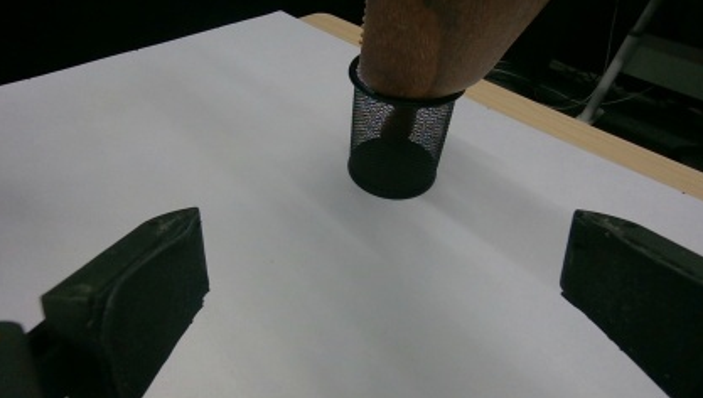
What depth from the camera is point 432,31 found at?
0.179m

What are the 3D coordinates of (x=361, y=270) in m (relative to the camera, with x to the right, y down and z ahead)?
(0.007, 0.052, 0.266)

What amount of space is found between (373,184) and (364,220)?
33 mm

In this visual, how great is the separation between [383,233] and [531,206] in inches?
5.35

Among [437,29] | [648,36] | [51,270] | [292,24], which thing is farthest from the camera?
[648,36]

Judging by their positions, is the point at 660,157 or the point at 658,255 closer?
the point at 658,255

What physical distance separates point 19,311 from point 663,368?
319 mm

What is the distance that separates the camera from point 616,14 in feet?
4.667

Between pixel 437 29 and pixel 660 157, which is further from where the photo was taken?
pixel 660 157

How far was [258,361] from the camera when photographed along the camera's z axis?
0.716 feet

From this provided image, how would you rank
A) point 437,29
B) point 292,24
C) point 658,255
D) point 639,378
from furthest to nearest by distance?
point 292,24 → point 639,378 → point 437,29 → point 658,255

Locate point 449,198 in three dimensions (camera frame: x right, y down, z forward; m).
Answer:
(0.086, -0.001, 0.322)

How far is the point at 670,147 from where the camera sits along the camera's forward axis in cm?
144.1

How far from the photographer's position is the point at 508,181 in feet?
1.117

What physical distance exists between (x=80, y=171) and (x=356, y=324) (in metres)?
0.282

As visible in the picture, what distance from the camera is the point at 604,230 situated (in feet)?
0.258

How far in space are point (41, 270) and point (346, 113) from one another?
29.8 centimetres

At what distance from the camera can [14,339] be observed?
0.045 meters

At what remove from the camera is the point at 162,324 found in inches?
2.70

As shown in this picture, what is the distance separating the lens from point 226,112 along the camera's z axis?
399 millimetres

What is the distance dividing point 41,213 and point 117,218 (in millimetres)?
61

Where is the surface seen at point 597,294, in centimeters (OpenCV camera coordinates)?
(5.4, 2.1, 8.1)

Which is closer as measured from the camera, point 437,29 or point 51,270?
point 437,29
